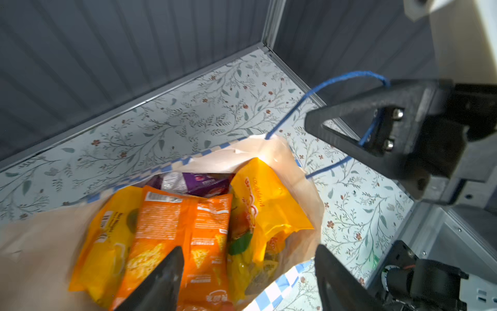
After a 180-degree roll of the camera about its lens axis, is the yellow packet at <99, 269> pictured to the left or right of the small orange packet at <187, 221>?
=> Right.
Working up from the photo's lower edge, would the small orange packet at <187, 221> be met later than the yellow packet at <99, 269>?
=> Yes.
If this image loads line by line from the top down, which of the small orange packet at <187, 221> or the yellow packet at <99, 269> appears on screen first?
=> The small orange packet.
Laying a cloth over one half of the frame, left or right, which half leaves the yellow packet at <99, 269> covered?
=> Left.
